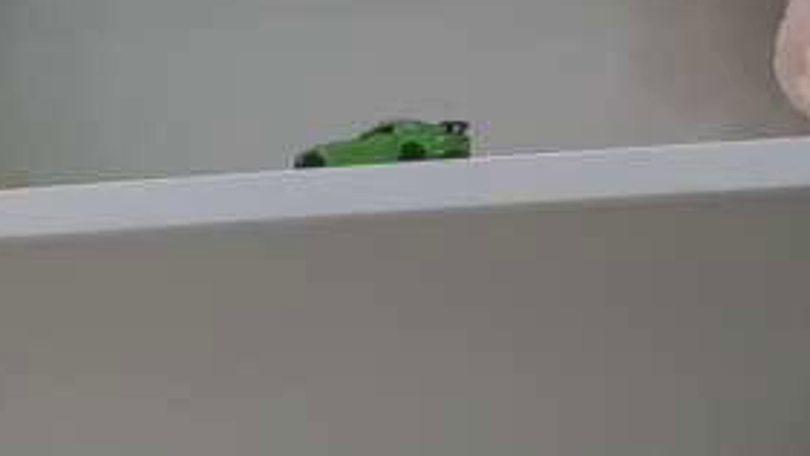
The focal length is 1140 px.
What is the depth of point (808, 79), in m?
0.460
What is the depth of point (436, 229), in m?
0.664
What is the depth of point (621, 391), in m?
0.672
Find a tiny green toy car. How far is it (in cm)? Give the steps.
Pixel: (393, 142)
Opposite edges: (311, 148), (469, 135)
Size in pixels = sqrt((469 - 311)**2 + (148 - 135)**2) = 159 px
Physical size ~ 7.3 cm
Distance from the camera = focal length * physical size / size in pixels = 1140 * 7.3 / 159 = 52.3 cm
